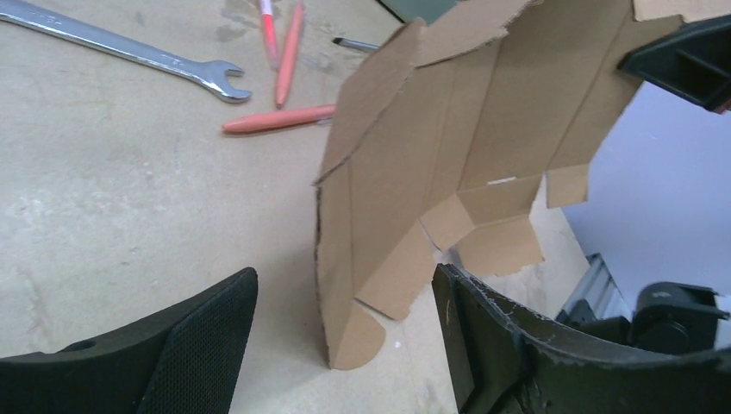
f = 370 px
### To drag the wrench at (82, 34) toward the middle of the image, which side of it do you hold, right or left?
Right.

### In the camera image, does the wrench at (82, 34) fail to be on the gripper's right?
Yes.

